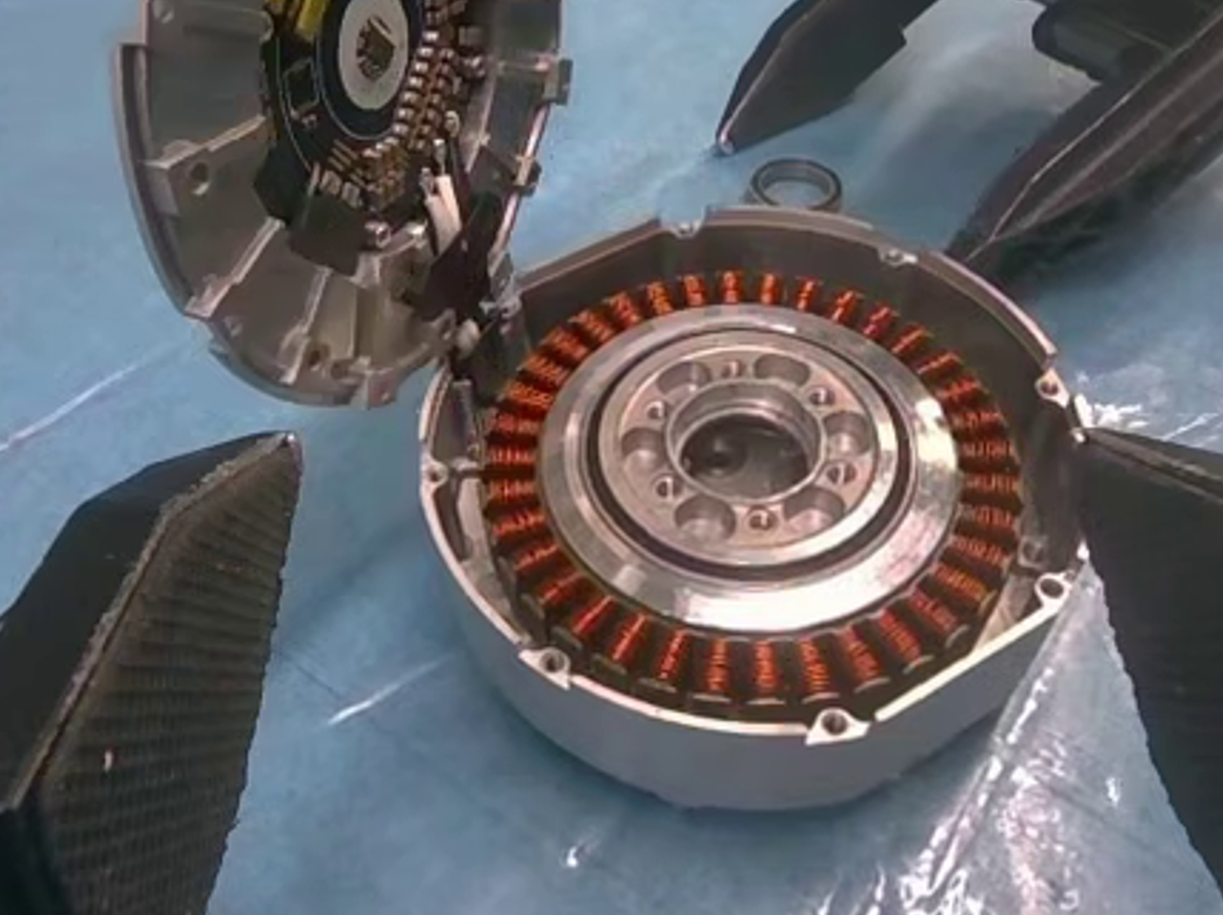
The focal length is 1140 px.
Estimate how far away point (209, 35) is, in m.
0.119
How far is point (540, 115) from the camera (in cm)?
17.5
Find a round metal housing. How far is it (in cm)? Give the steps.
Pixel: (756, 525)
Endpoints: (463, 606), (1069, 404)
Size in the image = √((1069 − 463)² + (606 − 404)²) = 639 px
True size ≈ 8.7 cm
Distance from the camera = focal length × true size ÷ size in the image = 1140 × 8.7 ÷ 639 = 15.5 cm
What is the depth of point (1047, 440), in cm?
15.7
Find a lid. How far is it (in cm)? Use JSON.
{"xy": [343, 69], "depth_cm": 14.4}
